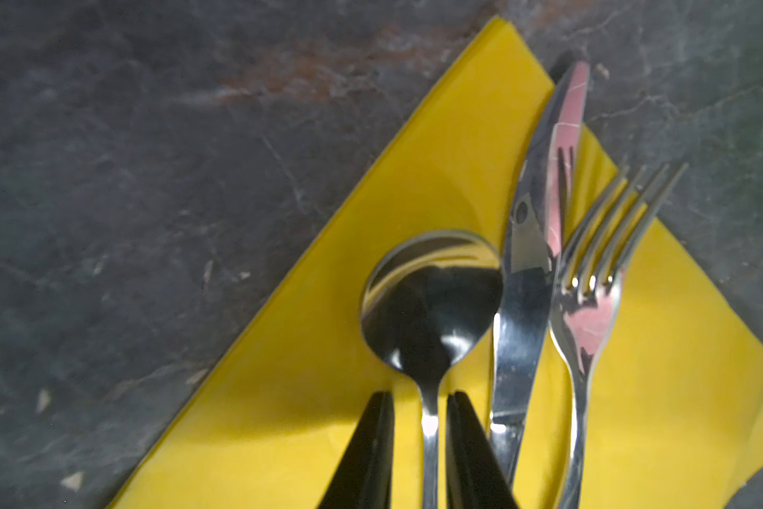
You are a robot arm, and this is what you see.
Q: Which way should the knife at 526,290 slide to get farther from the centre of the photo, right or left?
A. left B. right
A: B
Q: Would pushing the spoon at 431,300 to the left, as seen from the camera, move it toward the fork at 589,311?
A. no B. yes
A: A
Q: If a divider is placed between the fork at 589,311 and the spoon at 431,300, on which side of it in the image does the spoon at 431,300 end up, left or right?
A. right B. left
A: B
